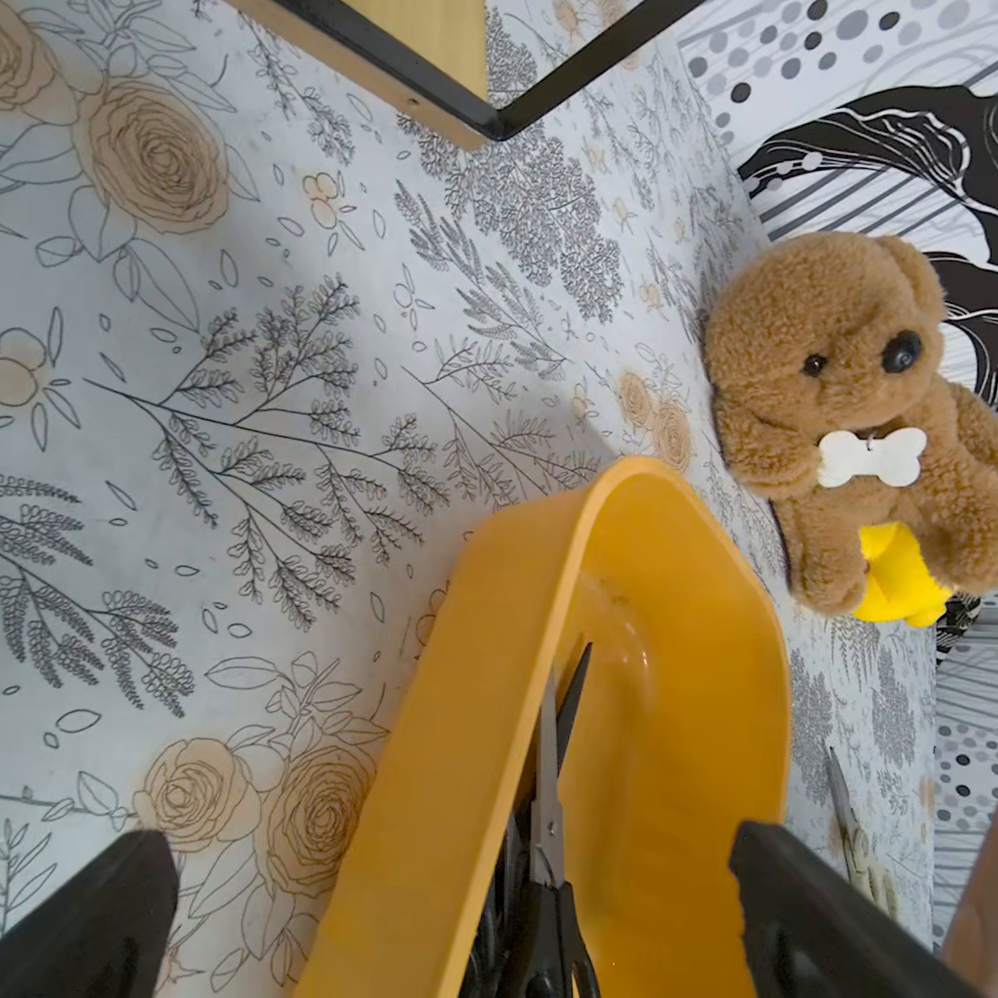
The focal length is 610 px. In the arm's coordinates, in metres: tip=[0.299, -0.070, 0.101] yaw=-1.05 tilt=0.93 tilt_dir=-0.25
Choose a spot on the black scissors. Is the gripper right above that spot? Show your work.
Black scissors: pixel (548, 964)
Spot straight below the gripper: (205, 751)
Offset right in the image ~ 0.097 m
Offset up in the image ~ -0.070 m
Image right, in the arm's axes = (cos(yaw), sin(yaw)) = (cos(-1.05), sin(-1.05)) = (0.498, -0.867)
Image up, in the arm's axes = (-sin(yaw), cos(yaw)) = (0.867, 0.498)
Move = offset right * image right + offset up * image up = 0.097 * (0.498, -0.867) + (-0.070) * (0.867, 0.498) = (-0.012, -0.119) m
New position = tip + move = (0.299, -0.070) + (-0.012, -0.119) = (0.287, -0.189) m
Length of the move = sqrt((-0.012)**2 + (-0.119)**2) = 0.120 m
Lined up (within 0.02 m)? 0.120 >= 0.02, so no
